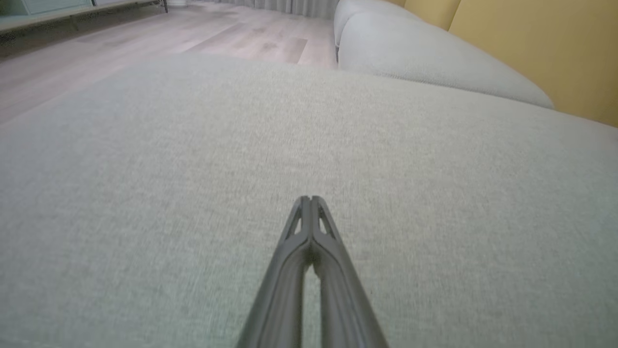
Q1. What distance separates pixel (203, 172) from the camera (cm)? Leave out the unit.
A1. 18.6

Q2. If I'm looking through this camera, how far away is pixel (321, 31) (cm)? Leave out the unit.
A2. 244.4

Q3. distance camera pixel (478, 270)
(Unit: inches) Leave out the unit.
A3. 6.2

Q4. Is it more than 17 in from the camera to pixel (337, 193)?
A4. no

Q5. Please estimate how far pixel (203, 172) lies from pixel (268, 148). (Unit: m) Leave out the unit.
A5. 0.059

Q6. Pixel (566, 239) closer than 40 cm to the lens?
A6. yes

